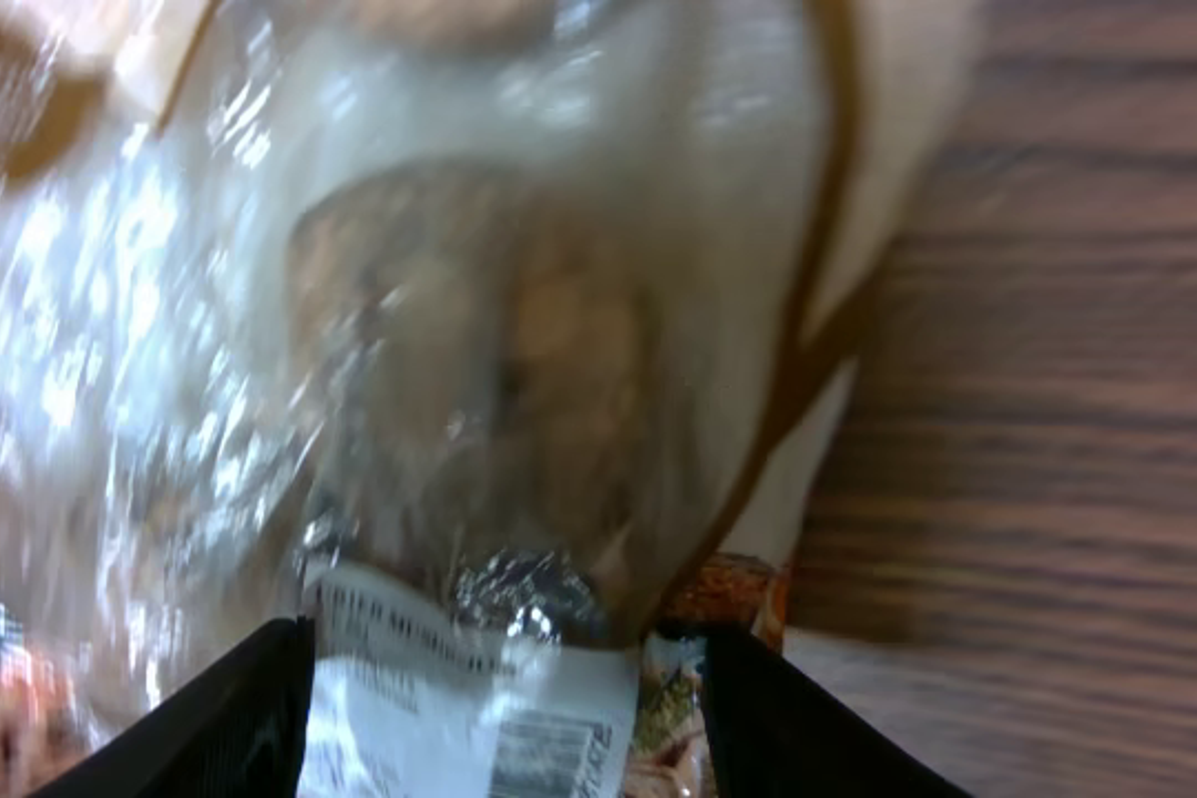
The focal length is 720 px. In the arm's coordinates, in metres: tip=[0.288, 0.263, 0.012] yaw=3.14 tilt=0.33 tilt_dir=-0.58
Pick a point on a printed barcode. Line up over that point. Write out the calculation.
Printed barcode: at (550, 756)
Spot straight below the gripper: (512, 656)
Offset right in the picture: about 0.006 m
Offset up in the picture: about -0.013 m
Picture right, in the arm's axes = (cos(yaw), sin(yaw)) = (cos(3.14), sin(3.14)) = (-1.000, 0.002)
Picture up, in the arm's axes = (-sin(yaw), cos(yaw)) = (-0.002, -1.000)
Move = offset right * picture right + offset up * picture up = 0.006 * (-1.000, 0.002) + (-0.013) * (-0.002, -1.000) = (-0.006, 0.013) m
New position = tip + move = (0.288, 0.263) + (-0.006, 0.013) = (0.282, 0.276) m
Length of the move = sqrt((-0.006)^2 + 0.013^2) = 0.014 m
Lined up already (within 0.02 m)? 0.014 < 0.02, so yes
